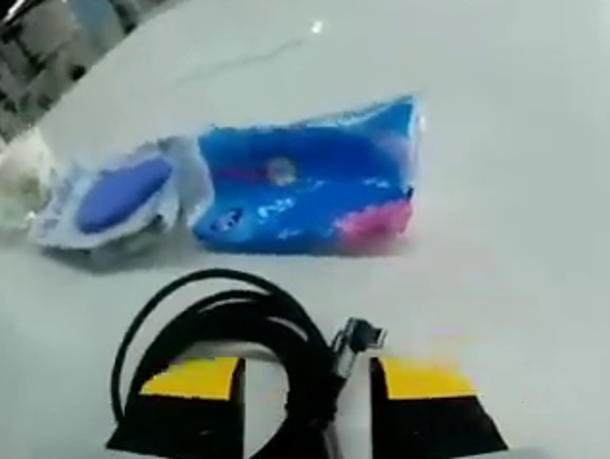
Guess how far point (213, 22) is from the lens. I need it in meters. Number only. 0.645
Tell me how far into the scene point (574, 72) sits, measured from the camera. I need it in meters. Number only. 0.203
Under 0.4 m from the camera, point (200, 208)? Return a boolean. True
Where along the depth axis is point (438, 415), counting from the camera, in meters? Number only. 0.081
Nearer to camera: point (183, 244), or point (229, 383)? point (229, 383)
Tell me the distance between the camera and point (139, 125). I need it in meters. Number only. 0.435
